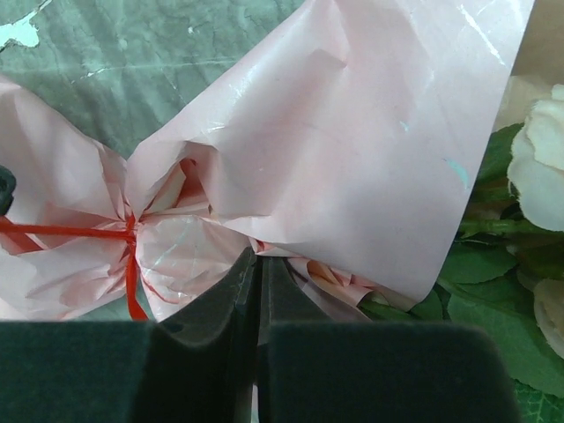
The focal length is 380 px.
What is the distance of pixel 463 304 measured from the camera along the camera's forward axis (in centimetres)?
11.0

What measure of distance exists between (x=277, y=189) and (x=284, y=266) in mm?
25

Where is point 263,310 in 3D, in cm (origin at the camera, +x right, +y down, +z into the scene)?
(-0.4, 2.3, 8.8)

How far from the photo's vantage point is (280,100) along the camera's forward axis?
0.313ft

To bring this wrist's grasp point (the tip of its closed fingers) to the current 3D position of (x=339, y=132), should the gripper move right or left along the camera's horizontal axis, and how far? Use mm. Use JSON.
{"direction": "right", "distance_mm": 22}

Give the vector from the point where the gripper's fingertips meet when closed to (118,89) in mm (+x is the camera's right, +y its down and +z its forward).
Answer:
(-64, -71, 16)

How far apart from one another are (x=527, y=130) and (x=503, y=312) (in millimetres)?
50

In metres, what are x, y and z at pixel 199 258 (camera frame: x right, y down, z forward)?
(-0.029, 0.017, 0.136)

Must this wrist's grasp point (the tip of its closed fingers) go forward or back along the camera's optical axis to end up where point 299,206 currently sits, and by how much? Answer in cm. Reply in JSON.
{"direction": "back", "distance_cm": 4.5}

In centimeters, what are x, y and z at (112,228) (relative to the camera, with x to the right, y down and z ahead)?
(-6.4, 0.6, 14.2)

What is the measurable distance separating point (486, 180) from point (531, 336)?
1.72 inches

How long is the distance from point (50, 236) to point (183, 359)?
117 mm

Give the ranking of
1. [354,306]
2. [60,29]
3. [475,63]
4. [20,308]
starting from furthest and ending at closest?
[60,29] → [20,308] → [354,306] → [475,63]

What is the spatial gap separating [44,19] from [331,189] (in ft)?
0.524

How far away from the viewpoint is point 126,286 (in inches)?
5.89

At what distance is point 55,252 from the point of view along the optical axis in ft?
0.440

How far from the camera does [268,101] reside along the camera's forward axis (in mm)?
96

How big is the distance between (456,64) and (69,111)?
166 millimetres

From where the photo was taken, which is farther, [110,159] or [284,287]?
[110,159]

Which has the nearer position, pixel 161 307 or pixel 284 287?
pixel 284 287

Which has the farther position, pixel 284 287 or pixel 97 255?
pixel 97 255

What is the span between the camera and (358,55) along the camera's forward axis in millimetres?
90

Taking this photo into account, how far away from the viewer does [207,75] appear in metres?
0.152

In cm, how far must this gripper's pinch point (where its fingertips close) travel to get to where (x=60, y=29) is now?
13.5

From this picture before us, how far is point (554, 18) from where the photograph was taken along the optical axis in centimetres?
11.6

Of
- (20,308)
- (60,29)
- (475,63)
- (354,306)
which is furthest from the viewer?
(60,29)

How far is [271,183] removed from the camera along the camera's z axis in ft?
0.352
